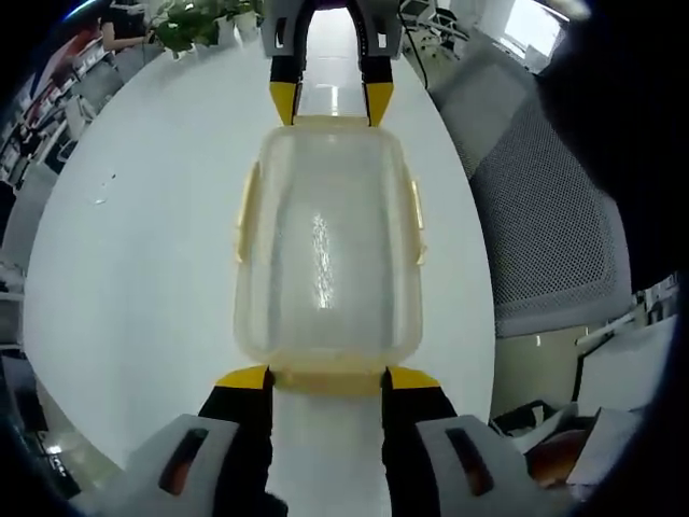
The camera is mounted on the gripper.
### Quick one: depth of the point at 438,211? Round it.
approx. 0.24 m

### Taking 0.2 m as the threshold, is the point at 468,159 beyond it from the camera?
yes

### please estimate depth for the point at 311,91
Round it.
approx. 0.30 m

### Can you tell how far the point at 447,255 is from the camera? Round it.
approx. 0.22 m

